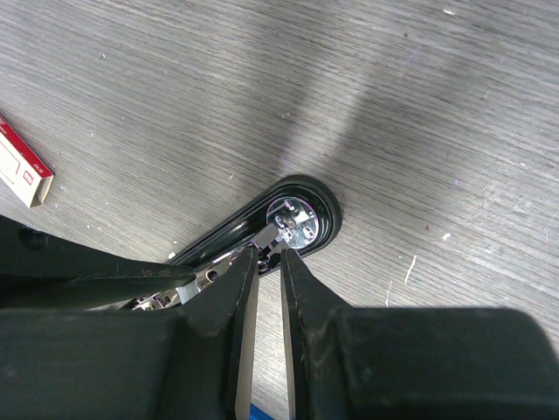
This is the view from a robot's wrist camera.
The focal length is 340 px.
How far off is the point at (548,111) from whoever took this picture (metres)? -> 0.124 metres.
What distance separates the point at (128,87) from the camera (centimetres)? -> 19.8 centimetres.
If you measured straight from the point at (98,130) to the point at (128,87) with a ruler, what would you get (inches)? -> 1.7 inches.
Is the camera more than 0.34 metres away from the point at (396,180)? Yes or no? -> No.
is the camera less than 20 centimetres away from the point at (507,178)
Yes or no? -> Yes.
